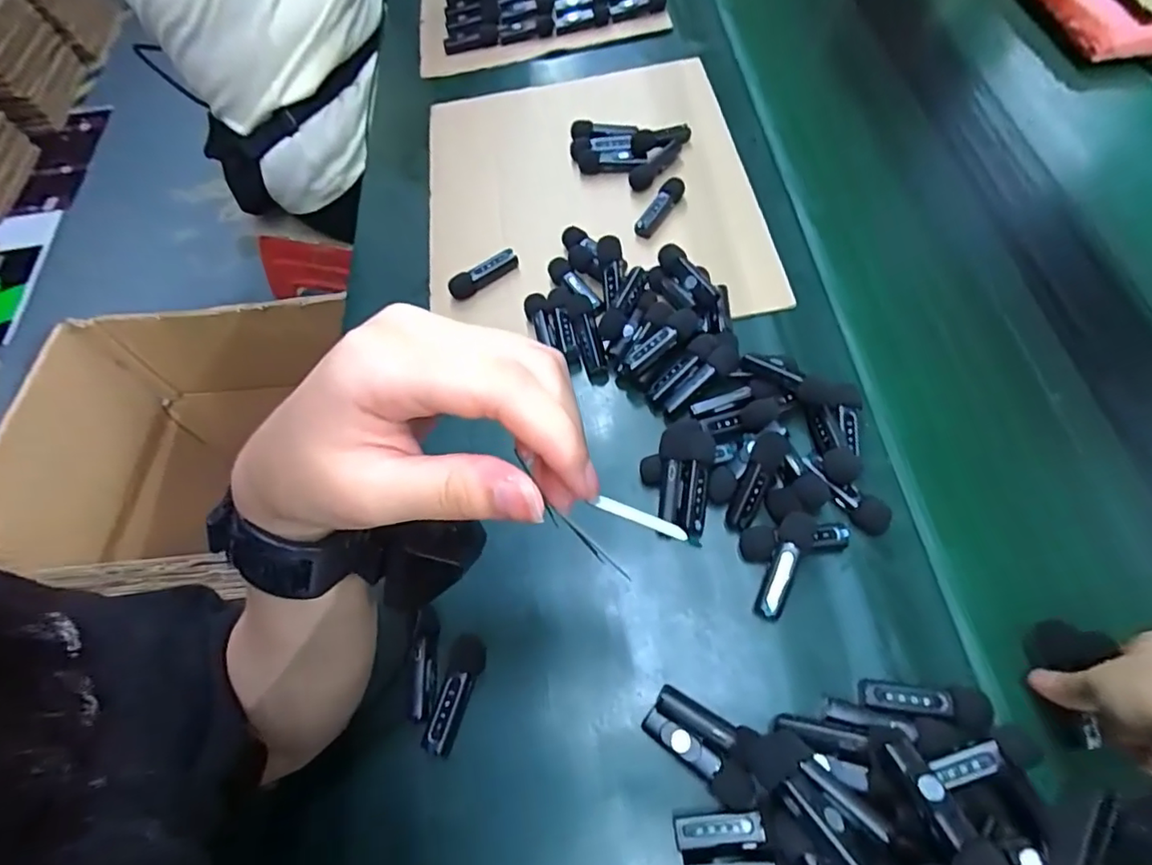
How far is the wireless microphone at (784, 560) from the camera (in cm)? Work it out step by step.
Edges: (806, 513), (759, 617)
Actual size across the line of sight ≈ 7.0 cm
Apparent size = √((806 - 759)² + (617 - 513)²) = 114 px
Focal length ≈ 580 px
Depth = focal length × actual size / apparent size = 580 × 7.0 / 114 = 35.6 cm
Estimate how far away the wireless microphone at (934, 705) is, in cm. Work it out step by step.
Edges: (857, 683), (994, 715)
Actual size across the line of sight ≈ 7.6 cm
Apparent size = √((994 - 857)² + (715 - 683)²) = 141 px
Depth = focal length × actual size / apparent size = 580 × 7.6 / 141 = 31.3 cm
